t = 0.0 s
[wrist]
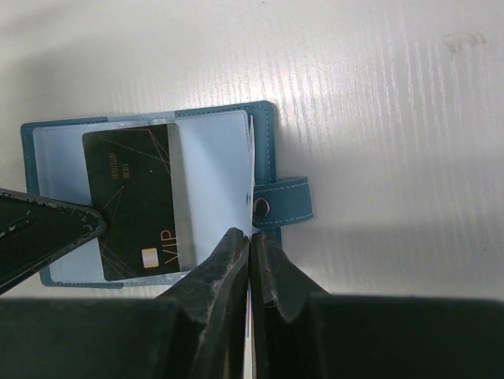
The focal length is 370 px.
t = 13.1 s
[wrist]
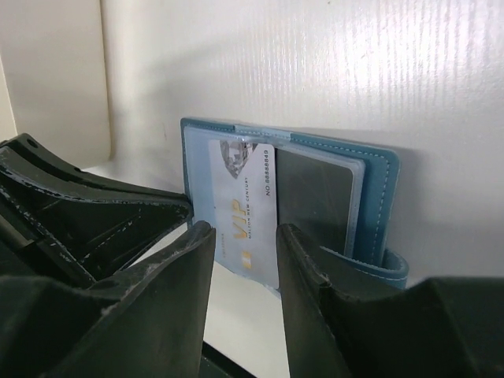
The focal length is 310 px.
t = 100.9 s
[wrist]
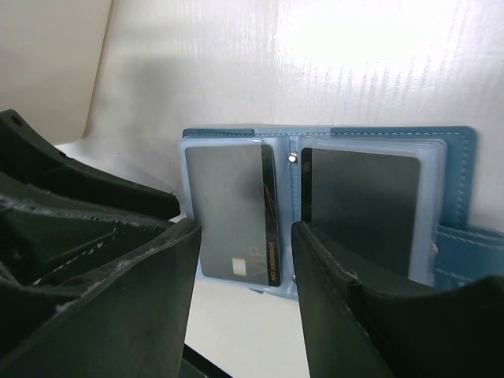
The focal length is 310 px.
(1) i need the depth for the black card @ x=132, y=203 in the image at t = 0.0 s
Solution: The black card @ x=132, y=203 in the image at t = 0.0 s sits about 8.2 in away.
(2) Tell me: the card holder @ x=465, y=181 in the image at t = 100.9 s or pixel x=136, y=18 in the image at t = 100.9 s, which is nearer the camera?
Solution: The card holder @ x=465, y=181 in the image at t = 100.9 s is closer.
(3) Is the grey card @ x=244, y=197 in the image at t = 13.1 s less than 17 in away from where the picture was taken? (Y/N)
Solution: Y
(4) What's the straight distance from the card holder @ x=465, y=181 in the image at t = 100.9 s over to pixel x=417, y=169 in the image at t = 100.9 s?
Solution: 1.0 in or so.
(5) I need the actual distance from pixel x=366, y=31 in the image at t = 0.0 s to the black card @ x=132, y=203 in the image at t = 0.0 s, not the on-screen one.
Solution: My estimate is 6.0 in.
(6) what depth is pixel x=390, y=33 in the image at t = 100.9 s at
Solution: Looks like 5.0 in.
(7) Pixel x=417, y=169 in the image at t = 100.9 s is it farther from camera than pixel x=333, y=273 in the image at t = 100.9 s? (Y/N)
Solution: Y
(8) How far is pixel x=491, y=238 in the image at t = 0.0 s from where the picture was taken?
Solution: 6.7 in from the camera.
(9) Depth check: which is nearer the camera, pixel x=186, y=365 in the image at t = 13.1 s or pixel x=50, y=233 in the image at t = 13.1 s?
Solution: Pixel x=186, y=365 in the image at t = 13.1 s is the nearer one.
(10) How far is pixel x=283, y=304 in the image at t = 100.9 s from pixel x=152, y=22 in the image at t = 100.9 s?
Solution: 7.9 in or so.
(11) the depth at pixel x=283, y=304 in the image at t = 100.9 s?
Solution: Roughly 7.7 in.
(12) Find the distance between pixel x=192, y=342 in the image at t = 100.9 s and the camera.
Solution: It's about 10.5 in away.
